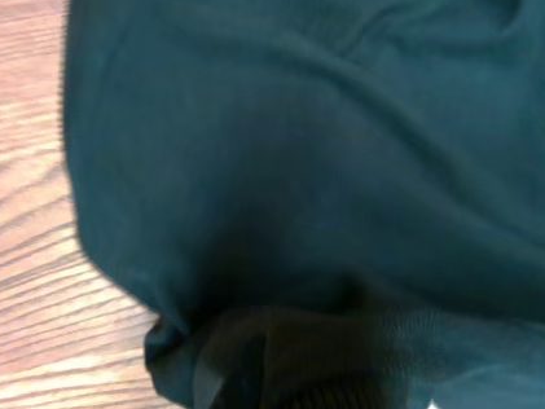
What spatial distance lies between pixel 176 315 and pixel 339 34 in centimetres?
18.1

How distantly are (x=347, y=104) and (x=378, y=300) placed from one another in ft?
0.366

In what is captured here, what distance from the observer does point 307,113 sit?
237 mm

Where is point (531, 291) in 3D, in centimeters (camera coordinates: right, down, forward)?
(14.9, 5.0, 23.7)

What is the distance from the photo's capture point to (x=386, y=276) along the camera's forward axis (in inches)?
9.40

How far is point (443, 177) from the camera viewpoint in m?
0.236

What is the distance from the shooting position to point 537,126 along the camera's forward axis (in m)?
0.235

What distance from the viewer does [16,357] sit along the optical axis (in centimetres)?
24.5

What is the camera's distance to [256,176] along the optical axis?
240 mm

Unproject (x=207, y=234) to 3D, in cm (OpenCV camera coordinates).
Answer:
(-3.7, 1.7, 24.1)

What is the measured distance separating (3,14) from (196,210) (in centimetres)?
16.0

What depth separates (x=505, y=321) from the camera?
23.1 cm

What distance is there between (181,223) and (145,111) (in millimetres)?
65

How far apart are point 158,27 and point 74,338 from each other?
0.183 meters

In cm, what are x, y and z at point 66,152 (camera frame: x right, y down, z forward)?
(-11.9, -3.0, 24.4)

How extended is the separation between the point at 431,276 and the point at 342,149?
3.49 inches

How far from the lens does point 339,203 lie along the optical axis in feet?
0.788

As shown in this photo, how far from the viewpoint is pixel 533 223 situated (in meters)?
0.237
